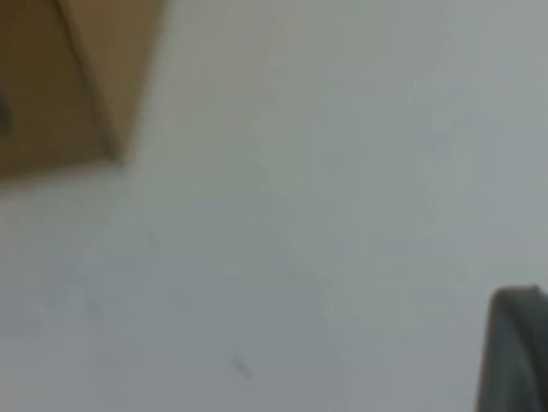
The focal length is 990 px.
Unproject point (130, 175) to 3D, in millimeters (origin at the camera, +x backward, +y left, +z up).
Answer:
(-453, 66, 14)

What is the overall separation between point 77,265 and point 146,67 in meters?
0.142

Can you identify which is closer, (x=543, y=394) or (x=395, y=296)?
(x=543, y=394)

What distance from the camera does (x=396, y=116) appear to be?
44.5 cm

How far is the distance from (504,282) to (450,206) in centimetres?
4.6

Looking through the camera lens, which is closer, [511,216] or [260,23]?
[511,216]

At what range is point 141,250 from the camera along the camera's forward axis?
410 millimetres

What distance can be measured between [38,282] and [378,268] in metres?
0.142

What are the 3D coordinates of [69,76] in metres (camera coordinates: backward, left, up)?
(-0.430, 0.090, 0.058)

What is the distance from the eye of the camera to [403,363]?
0.337 meters

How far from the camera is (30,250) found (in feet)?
1.400

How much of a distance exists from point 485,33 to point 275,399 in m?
0.232

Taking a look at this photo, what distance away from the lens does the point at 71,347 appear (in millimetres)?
377

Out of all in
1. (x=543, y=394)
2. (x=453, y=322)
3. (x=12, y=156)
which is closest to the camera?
(x=543, y=394)

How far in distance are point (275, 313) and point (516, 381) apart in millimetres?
263

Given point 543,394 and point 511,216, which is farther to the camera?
point 511,216

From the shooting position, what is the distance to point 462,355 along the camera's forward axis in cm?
33.5

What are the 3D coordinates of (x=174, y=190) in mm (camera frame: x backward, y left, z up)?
(-437, 44, 7)

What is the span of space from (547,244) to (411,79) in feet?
0.421

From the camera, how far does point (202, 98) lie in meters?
0.491

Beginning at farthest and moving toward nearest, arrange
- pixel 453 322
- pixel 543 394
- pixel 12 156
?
pixel 12 156 → pixel 453 322 → pixel 543 394

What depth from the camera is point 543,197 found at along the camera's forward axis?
38.5 centimetres

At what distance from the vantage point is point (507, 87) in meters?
0.446
